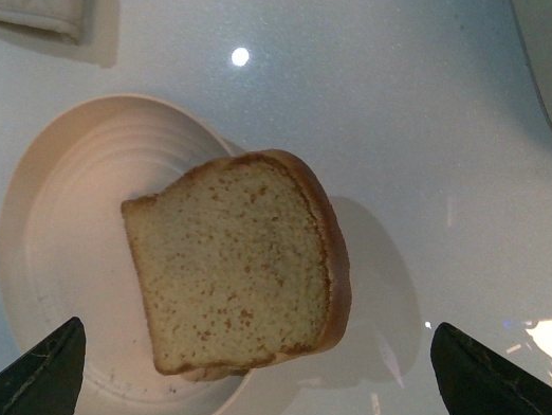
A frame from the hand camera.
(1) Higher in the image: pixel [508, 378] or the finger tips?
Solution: the finger tips
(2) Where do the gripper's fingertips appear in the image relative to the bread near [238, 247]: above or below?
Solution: below
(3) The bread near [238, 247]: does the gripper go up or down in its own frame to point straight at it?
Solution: down
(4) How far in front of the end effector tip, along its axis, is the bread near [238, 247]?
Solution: 107 mm
